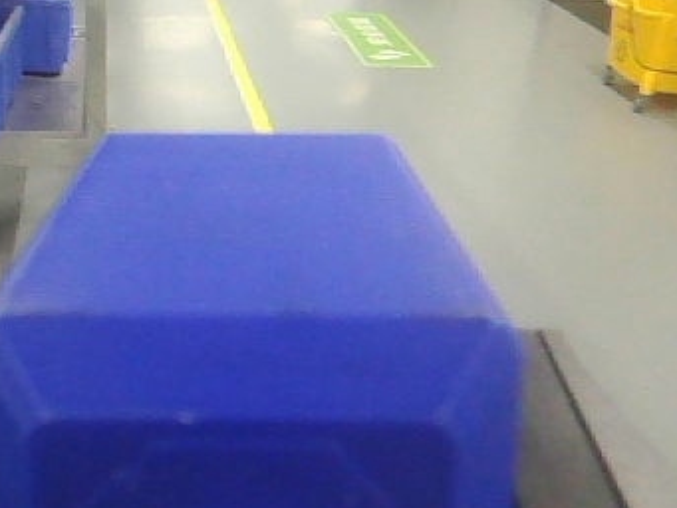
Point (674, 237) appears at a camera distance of 2472 mm.
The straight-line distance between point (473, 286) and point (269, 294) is 18 mm.
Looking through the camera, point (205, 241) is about 90 mm away.
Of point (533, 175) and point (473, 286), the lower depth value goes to point (473, 286).
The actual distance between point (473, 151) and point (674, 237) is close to 599 mm.
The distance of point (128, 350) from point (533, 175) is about 2699 mm.
